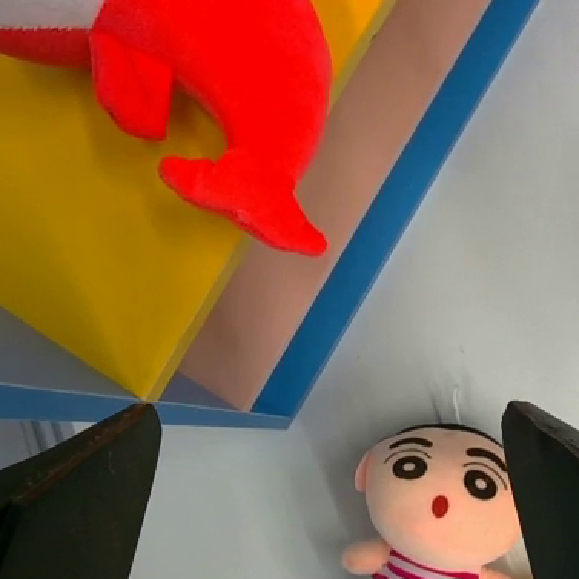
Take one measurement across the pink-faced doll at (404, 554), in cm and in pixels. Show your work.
Real size ≈ 11.7 cm
Edges: (342, 559), (509, 548)
Size in pixels = √((509 - 342)² + (559 - 548)²) = 167 px
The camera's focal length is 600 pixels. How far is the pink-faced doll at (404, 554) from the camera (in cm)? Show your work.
Depth = focal length × real size / size in pixels = 600 × 11.7 / 167 = 42.0 cm
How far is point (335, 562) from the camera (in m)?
0.494
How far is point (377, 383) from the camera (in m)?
0.510
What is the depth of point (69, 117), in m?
0.278
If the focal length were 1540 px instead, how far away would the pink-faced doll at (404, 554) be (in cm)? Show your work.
Depth = focal length × real size / size in pixels = 1540 × 11.7 / 167 = 107.9 cm
